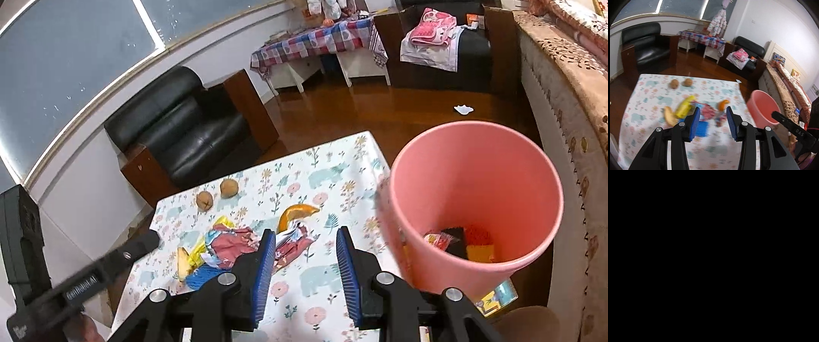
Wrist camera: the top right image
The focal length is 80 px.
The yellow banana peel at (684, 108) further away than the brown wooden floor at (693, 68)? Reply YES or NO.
NO
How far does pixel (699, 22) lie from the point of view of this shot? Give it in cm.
Around 188.8 cm.
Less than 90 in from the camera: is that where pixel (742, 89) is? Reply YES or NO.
YES
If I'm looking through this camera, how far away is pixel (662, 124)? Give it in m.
0.186 m from the camera.
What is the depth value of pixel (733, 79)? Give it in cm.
Approximately 145.6 cm.
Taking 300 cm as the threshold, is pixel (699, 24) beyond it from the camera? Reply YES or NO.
NO
